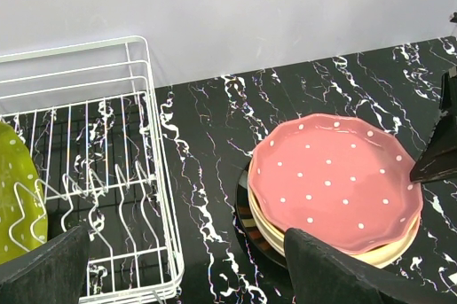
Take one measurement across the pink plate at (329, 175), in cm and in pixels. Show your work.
Actual size ≈ 20.0 cm
Edge pixels: (254, 151), (420, 209)
Apparent size = sqrt((420 - 254)^2 + (209 - 151)^2) = 176 px
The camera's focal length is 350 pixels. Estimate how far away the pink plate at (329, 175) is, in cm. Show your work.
Depth = focal length * actual size / apparent size = 350 * 20.0 / 176 = 39.8 cm
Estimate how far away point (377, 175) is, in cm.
41.7
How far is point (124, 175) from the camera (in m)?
0.533
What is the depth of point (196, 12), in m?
0.537
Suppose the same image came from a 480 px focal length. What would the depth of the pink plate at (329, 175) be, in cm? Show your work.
Depth = focal length * actual size / apparent size = 480 * 20.0 / 176 = 54.5 cm
